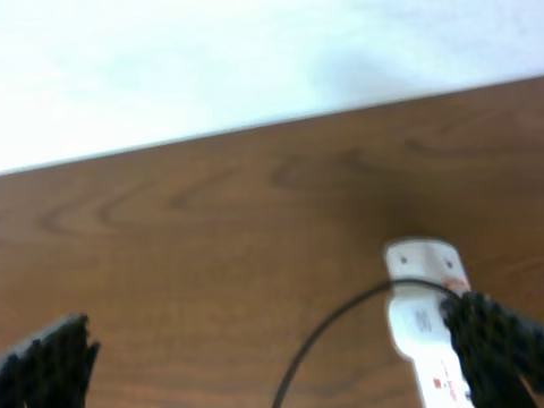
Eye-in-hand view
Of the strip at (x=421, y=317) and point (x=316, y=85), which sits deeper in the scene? point (x=316, y=85)
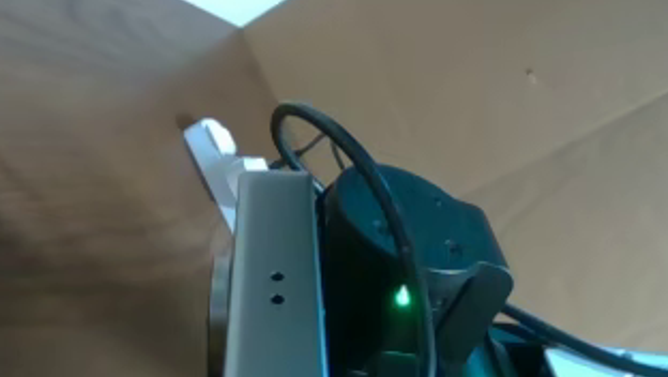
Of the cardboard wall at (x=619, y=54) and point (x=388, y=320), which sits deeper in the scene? cardboard wall at (x=619, y=54)
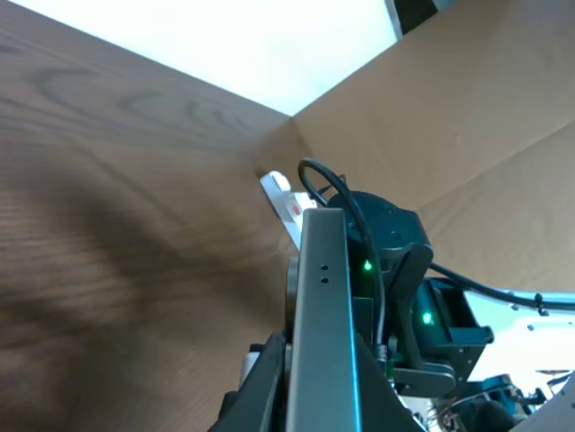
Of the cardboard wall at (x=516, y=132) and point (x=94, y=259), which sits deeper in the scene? cardboard wall at (x=516, y=132)
